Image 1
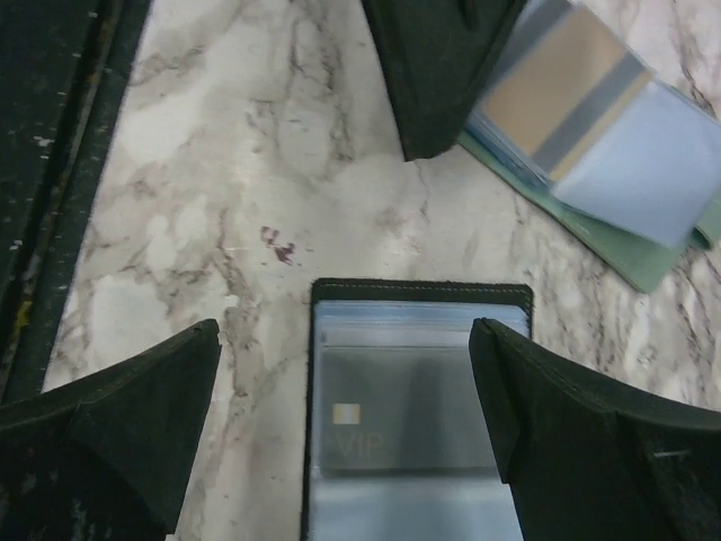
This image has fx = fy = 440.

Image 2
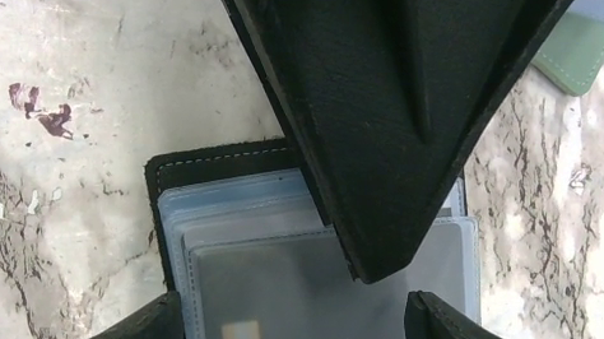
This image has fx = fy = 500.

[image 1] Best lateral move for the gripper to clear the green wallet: left.
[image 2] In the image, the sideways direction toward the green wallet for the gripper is right.
